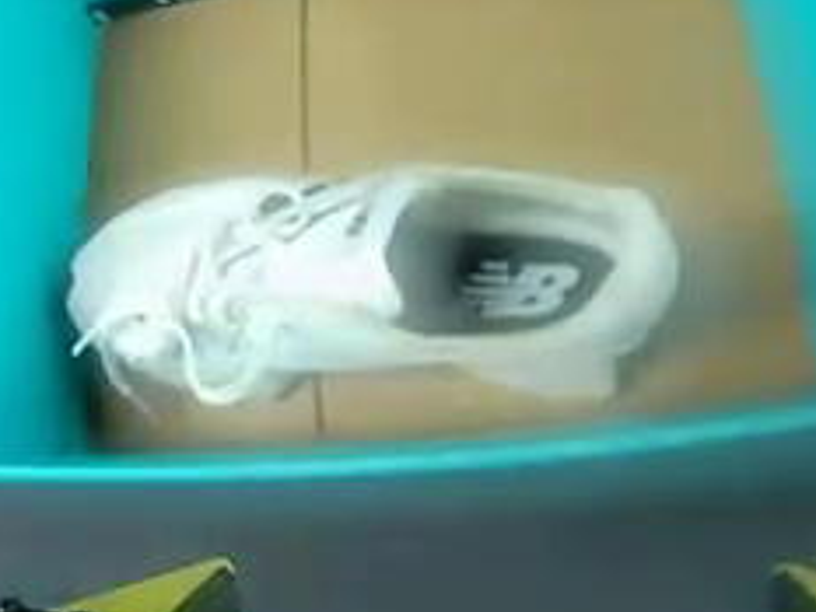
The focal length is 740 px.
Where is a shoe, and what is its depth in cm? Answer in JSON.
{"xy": [229, 292], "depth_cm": 27.9}
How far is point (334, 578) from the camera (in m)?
0.354
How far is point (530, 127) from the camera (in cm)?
38.4
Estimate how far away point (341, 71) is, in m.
0.391
